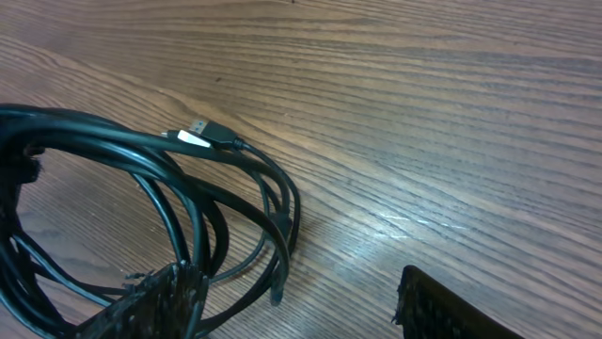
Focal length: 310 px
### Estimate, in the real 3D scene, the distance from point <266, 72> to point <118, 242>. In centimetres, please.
19.9 cm

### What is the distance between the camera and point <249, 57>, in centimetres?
28.5 cm

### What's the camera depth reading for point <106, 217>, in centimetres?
27.5 cm

